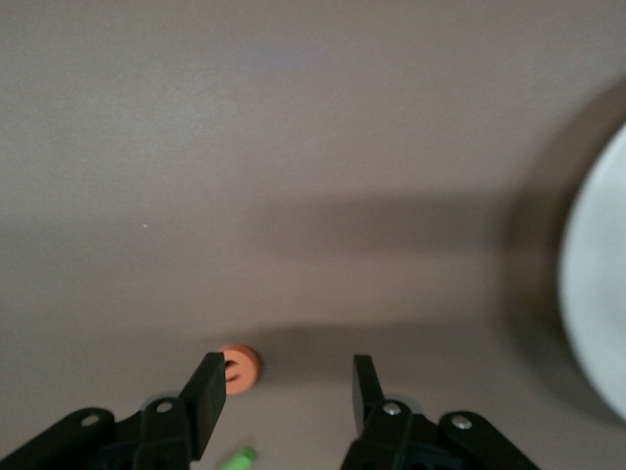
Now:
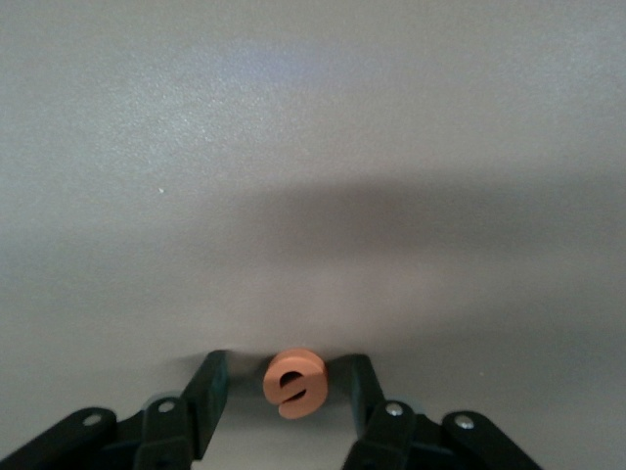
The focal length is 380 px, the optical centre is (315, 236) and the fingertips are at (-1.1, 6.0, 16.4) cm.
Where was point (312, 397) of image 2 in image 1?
[243, 380]
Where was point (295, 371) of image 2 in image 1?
[233, 360]
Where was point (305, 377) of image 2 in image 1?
[240, 365]
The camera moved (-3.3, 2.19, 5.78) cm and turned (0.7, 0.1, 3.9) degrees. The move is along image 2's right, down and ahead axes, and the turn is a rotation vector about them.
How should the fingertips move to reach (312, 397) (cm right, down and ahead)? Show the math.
Same point in image 1: (243, 380)
Lens distortion: small
With the camera's turn undone = (243, 380) rotated by (-0.7, -0.1, -3.9) degrees = (252, 390)
Shift in x = 252 - 312 = -60 px
Pixels from centre = 252 - 315 = -63 px
Depth = (focal length × move right - pixels from centre × move ahead) / shift = (380 × (-3.3) - (-63) × 5.78) / (-60) = (-1254 - (-364.14)) / (-60) = -889.86 / (-60) = 14.8 cm
Right of the camera = (x - centre x) × depth / focal length = (312 - 315) × 14.8 / 380 = -0.1 cm
Down from the camera = (y - centre y) × depth / focal length = (397 - 236) × 14.8 / 380 = 6.3 cm
From the fingertips = (right, down, depth) - fingertips = (-0.1, 6.3, 14.8) - (-1.1, 6.0, 16.4) = (1.0, 0.3, -1.6) cm
Is that point where the fingertips would close? yes
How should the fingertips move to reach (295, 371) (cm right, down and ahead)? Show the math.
Same point in image 1: (233, 360)
Lens distortion: small
With the camera's turn undone = (233, 360) rotated by (-0.7, -0.1, -3.9) degrees = (241, 371)
Shift in x = 241 - 295 = -54 px
Pixels from centre = 241 - 315 = -74 px
Depth = (focal length × move right - pixels from centre × move ahead) / shift = (380 × (-3.3) - (-74) × 5.78) / (-54) = (-1254 - (-427.72)) / (-54) = -826.28 / (-54) = 15.3 cm
Right of the camera = (x - centre x) × depth / focal length = (295 - 315) × 15.3 / 380 = -0.8 cm
Down from the camera = (y - centre y) × depth / focal length = (371 - 236) × 15.3 / 380 = 5.4 cm
From the fingertips = (right, down, depth) - fingertips = (-0.8, 5.4, 15.3) - (-1.1, 6.0, 16.4) = (0.3, -0.6, -1.1) cm
Is that point where the fingertips would close? yes
